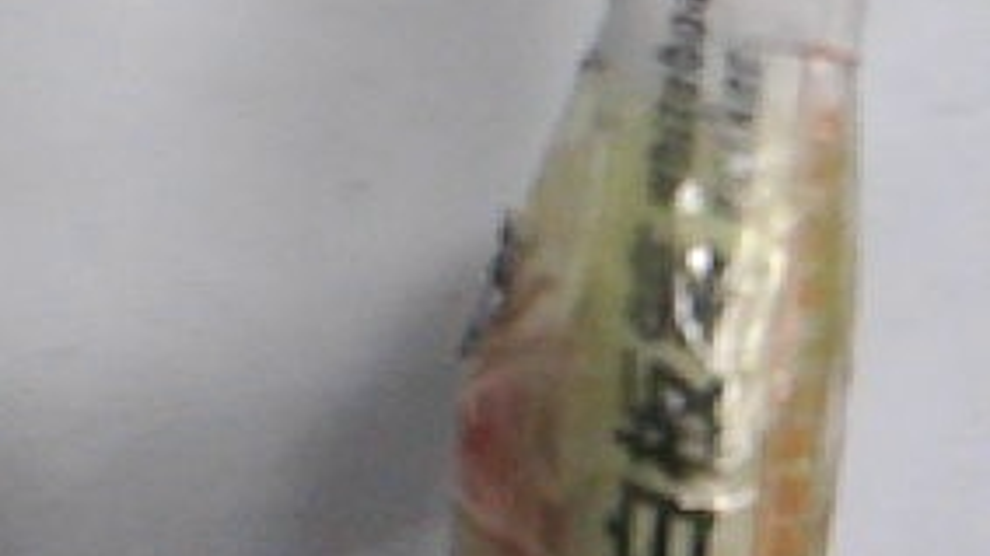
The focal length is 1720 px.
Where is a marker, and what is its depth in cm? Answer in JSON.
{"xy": [662, 340], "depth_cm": 9.5}
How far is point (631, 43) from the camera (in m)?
0.093
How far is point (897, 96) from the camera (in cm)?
16.8
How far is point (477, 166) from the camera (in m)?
0.157
